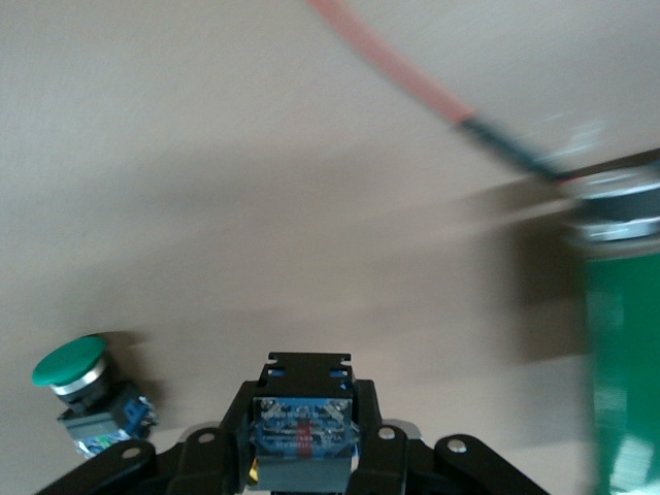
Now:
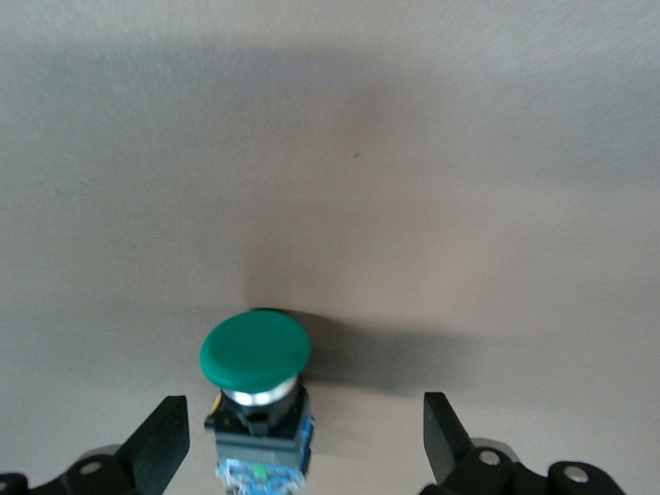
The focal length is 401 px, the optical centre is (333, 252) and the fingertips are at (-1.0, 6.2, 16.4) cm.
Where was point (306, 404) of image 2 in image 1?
[126, 391]
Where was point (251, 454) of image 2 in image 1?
[88, 430]
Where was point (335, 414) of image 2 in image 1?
[169, 396]
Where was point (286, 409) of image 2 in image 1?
[101, 394]
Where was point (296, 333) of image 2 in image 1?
[91, 343]
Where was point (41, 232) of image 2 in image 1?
out of view
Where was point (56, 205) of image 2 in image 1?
out of view
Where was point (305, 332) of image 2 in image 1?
[99, 343]
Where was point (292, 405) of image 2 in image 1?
[106, 392]
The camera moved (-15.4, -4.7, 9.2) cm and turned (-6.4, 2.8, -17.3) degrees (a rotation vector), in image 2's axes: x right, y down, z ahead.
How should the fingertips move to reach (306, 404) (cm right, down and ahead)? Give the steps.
Same point in image 1: (126, 391)
Lens distortion: small
Without the rotation = (126, 391) rotated by (6.4, -2.8, 17.3) degrees = (80, 276)
Shift in x = 80 - 306 = -226 px
Pixels from centre = 80 - 333 = -253 px
Depth = (focal length * move right - pixels from centre * move ahead) / shift = (401 * (-15.4) - (-253) * 9.2) / (-226) = (-6175.4 - (-2327.6)) / (-226) = -3847.8 / (-226) = 17.0 cm
Right of the camera = (x - centre x) * depth / focal length = (306 - 333) * 17.0 / 401 = -1.1 cm
Down from the camera = (y - centre y) * depth / focal length = (404 - 252) * 17.0 / 401 = 6.4 cm
Offset = (right, down, depth) - fingertips = (-1.1, 6.4, 17.0) - (-1.0, 6.2, 16.4) = (-0.1, 0.2, 0.6) cm
Would closing now pinch that exact spot? maybe
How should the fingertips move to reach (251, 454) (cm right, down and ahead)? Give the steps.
Same point in image 1: (88, 430)
Lens distortion: small
Without the rotation = (88, 430) rotated by (6.4, -2.8, 17.3) degrees = (33, 302)
Shift in x = 33 - 251 = -218 px
Pixels from centre = 33 - 333 = -300 px
Depth = (focal length * move right - pixels from centre * move ahead) / shift = (401 * (-15.4) - (-300) * 9.2) / (-218) = (-6175.4 - (-2760)) / (-218) = -3415.4 / (-218) = 15.7 cm
Right of the camera = (x - centre x) * depth / focal length = (251 - 333) * 15.7 / 401 = -3.2 cm
Down from the camera = (y - centre y) * depth / focal length = (454 - 252) * 15.7 / 401 = 7.9 cm
Offset = (right, down, depth) - fingertips = (-3.2, 7.9, 15.7) - (-1.0, 6.2, 16.4) = (-2.2, 1.7, -0.7) cm
Would closing now pinch that exact spot? maybe
